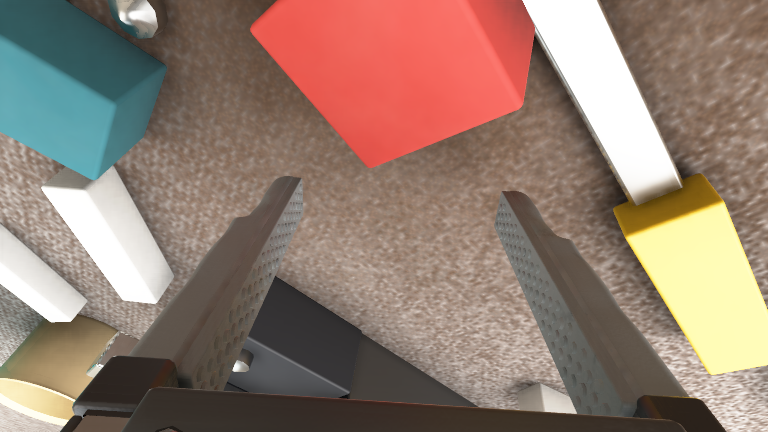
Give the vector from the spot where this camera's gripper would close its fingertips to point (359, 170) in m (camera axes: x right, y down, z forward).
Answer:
(-0.020, -0.018, 0.042)

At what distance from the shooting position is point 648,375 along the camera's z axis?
0.081m

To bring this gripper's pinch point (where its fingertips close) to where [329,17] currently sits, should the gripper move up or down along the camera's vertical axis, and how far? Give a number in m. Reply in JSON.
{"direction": "up", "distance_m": 0.048}

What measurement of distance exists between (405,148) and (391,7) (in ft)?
0.148

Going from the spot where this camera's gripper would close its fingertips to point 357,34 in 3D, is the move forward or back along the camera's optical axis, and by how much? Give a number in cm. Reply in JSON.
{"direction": "back", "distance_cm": 5.8}

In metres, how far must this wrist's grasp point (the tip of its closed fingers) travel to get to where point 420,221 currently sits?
0.062

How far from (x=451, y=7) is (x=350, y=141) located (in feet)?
0.186

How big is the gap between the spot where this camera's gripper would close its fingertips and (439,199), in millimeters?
53

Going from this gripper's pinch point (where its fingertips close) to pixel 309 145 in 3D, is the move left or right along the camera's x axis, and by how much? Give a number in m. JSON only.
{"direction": "left", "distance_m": 0.044}

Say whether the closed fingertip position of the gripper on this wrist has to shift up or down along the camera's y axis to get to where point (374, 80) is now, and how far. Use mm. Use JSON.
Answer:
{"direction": "up", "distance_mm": 34}

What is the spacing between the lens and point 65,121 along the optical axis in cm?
16.3

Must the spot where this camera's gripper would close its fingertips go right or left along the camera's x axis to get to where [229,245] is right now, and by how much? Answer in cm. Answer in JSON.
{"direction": "left", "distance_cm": 5.1}

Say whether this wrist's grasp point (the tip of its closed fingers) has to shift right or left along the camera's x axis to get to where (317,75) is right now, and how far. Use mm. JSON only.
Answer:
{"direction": "left", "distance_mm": 27}

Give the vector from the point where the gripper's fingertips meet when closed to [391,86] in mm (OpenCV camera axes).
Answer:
(-5, -32, -49)

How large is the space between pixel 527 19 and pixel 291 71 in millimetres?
80

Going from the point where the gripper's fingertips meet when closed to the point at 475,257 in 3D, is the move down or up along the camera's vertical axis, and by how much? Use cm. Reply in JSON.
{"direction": "down", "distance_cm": 3.1}

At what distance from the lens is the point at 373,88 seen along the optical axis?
0.398 feet

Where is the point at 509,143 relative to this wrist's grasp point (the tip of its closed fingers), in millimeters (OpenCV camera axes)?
(52, -28, 20)

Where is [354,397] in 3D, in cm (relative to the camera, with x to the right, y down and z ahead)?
(-2.0, 12.6, 27.8)

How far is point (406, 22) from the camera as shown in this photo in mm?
103
